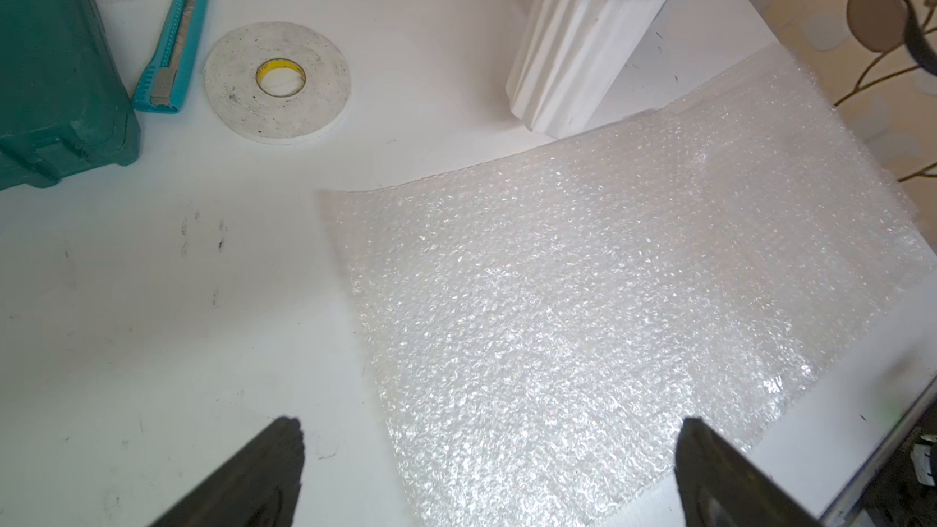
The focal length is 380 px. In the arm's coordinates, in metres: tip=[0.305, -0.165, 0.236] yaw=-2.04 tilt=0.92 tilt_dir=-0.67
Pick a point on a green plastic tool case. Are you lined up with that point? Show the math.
Green plastic tool case: at (44, 118)
Where the gripper would land if it went straight down: (414, 414)
Error right in the image ≈ -0.259 m
Error up in the image ≈ 0.167 m
Image right, in the arm's axes = (cos(yaw), sin(yaw)) = (cos(-2.04), sin(-2.04)) = (-0.452, -0.892)
Image up, in the arm's axes = (-sin(yaw), cos(yaw)) = (0.892, -0.452)
Move = error right × image right + error up × image up = -0.259 × (-0.452, -0.892) + 0.167 × (0.892, -0.452) = (0.266, 0.156) m
Target = tip + move = (0.305, -0.165) + (0.266, 0.156) = (0.571, -0.009) m
Length of the move = √(0.266² + 0.156²) = 0.308 m
Lined up (within 0.02 m)? 0.308 ≥ 0.02, so no
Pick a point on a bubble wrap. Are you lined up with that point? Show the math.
Bubble wrap: at (616, 282)
Where the gripper would land if it went straight down: (414, 414)
Error right in the image ≈ 0.186 m
Error up in the image ≈ 0.109 m
Image right, in the arm's axes = (cos(yaw), sin(yaw)) = (cos(-2.04), sin(-2.04)) = (-0.452, -0.892)
Image up, in the arm's axes = (-sin(yaw), cos(yaw)) = (0.892, -0.452)
Move = error right × image right + error up × image up = 0.186 × (-0.452, -0.892) + 0.109 × (0.892, -0.452) = (0.013, -0.215) m
Target = tip + move = (0.305, -0.165) + (0.013, -0.215) = (0.318, -0.380) m
Length of the move = √(0.013² + (-0.215)²) = 0.215 m
Lined up (within 0.02 m)? 0.215 ≥ 0.02, so no
